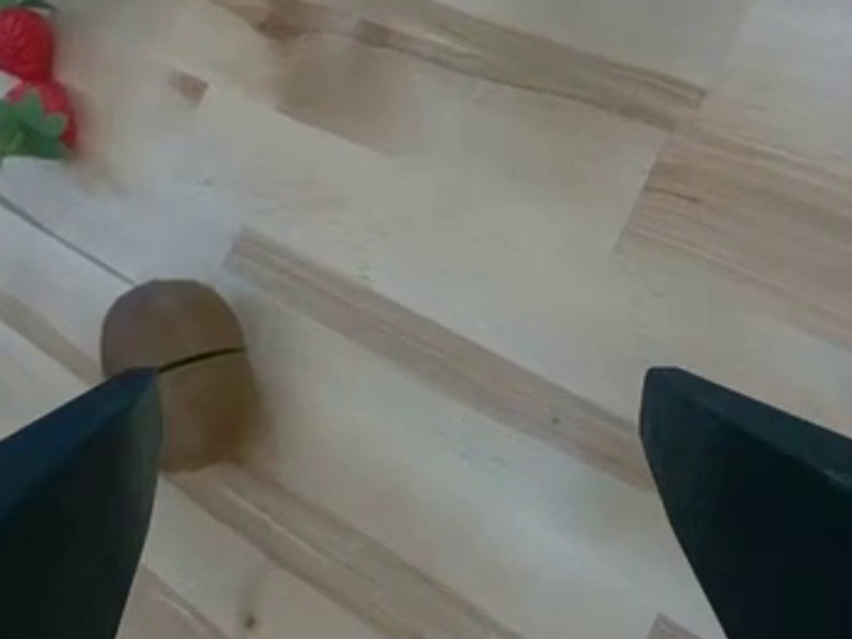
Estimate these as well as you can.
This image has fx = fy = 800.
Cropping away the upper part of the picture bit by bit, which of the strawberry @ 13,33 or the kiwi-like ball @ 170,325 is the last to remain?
the kiwi-like ball
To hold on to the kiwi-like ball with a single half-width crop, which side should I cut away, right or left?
right
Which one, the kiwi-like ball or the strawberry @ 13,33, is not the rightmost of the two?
the strawberry
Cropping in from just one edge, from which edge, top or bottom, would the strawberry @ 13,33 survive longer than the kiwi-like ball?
bottom
